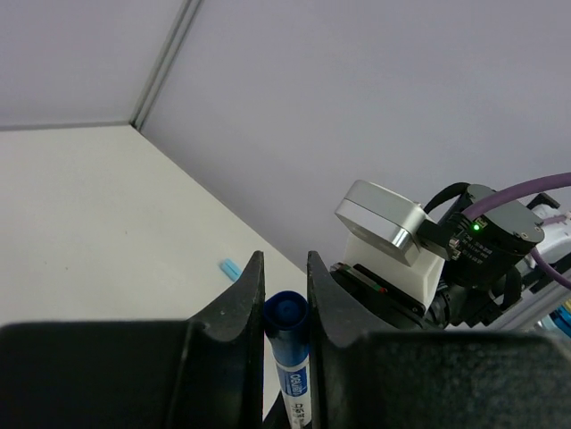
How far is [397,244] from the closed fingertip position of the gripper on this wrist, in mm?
53

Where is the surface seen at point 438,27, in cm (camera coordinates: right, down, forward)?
(28.5, -36.3, 66.5)

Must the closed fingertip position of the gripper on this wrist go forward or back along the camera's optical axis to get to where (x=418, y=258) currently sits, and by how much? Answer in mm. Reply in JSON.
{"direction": "forward", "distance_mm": 30}

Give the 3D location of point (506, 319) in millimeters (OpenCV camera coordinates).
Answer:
(489, 234, 783)

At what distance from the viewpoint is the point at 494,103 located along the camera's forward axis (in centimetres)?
67.0

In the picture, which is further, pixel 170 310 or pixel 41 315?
pixel 170 310

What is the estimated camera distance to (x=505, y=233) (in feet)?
0.67

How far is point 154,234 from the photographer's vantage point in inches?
24.61

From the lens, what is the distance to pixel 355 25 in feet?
2.33

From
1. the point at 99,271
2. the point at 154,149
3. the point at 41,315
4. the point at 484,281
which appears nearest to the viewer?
the point at 484,281

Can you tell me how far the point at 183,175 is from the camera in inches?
32.82

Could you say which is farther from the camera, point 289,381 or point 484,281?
point 484,281

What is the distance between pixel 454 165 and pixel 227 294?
2.393 feet

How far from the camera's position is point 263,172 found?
861 millimetres

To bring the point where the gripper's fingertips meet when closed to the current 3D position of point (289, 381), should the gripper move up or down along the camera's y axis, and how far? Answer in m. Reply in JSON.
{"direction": "down", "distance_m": 0.046}

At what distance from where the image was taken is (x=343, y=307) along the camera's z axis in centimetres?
8.7

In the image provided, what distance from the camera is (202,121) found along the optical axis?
2.877ft

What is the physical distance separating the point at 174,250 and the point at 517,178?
0.68 m

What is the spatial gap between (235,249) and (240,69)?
0.42 m

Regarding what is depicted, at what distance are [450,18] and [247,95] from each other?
0.45m

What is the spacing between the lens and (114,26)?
68.5cm

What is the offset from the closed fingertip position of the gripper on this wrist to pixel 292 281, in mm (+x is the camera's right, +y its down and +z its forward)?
(5, 125, 626)

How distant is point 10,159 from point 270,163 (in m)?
0.50

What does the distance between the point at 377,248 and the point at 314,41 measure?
2.208 feet

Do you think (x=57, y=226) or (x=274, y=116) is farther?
(x=274, y=116)

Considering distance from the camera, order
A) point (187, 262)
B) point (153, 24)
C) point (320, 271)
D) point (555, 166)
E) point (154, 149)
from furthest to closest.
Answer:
point (154, 149) → point (153, 24) → point (555, 166) → point (187, 262) → point (320, 271)

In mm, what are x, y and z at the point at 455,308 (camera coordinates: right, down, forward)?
(119, 67, 251)
